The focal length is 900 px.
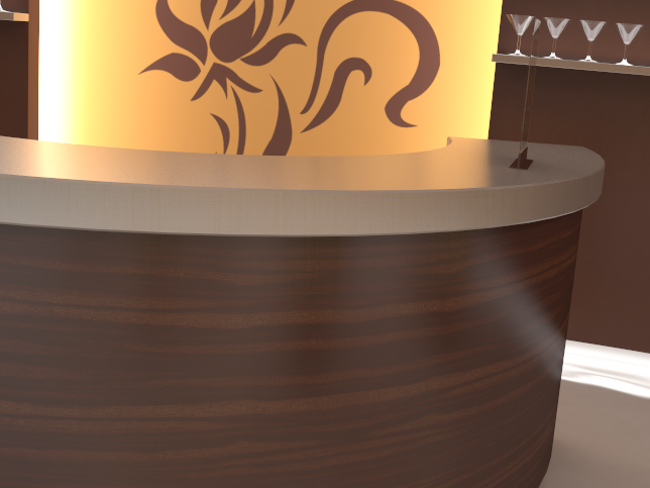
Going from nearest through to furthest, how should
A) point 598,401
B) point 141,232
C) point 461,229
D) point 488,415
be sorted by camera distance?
point 141,232 < point 461,229 < point 488,415 < point 598,401

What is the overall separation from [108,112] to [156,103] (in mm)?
284

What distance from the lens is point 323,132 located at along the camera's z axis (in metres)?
5.00

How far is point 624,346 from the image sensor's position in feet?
13.6

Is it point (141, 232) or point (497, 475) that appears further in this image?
point (497, 475)

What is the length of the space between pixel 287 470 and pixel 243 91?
3268 mm

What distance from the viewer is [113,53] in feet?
16.6

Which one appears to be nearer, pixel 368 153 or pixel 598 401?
pixel 598 401

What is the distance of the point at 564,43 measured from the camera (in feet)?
13.0

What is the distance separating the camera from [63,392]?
193 cm

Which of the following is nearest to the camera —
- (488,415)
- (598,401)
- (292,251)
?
(292,251)

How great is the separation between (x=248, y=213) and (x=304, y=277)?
21cm

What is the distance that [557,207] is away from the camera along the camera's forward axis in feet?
7.59

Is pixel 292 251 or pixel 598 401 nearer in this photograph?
pixel 292 251

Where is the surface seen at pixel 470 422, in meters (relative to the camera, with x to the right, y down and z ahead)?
(0.38, 0.46, 2.32)

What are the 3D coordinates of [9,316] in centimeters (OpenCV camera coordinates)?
(-65, 15, 190)

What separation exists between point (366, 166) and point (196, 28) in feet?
9.73

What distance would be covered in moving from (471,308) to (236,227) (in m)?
0.69

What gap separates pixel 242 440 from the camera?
2.01m

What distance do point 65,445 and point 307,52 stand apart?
334 centimetres

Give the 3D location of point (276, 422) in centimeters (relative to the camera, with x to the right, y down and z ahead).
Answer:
(-11, 40, 202)

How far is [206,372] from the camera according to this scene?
1951 millimetres

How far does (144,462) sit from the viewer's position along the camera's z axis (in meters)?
1.98
